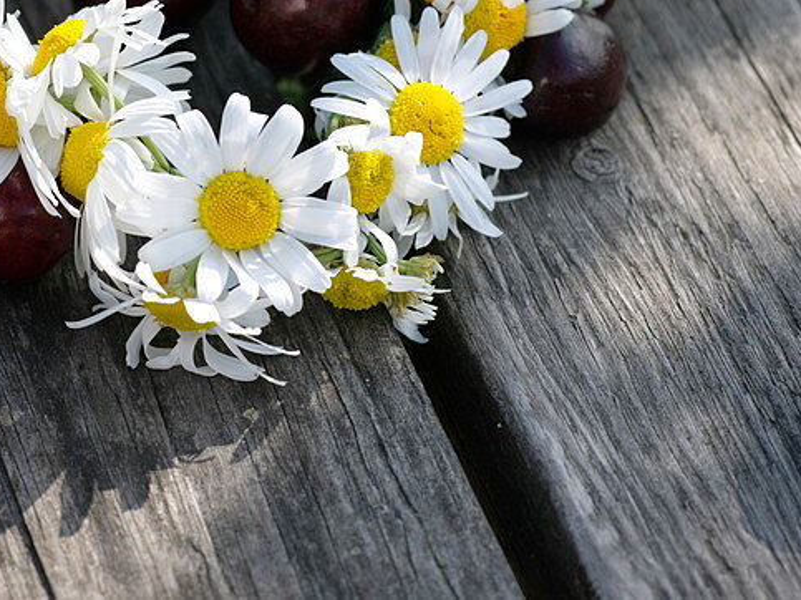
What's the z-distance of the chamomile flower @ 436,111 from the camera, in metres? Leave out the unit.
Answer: 0.36
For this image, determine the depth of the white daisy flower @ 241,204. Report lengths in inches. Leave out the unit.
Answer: 14
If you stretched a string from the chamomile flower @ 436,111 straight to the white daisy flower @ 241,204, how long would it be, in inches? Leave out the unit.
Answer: 1
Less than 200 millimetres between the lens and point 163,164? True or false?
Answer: false
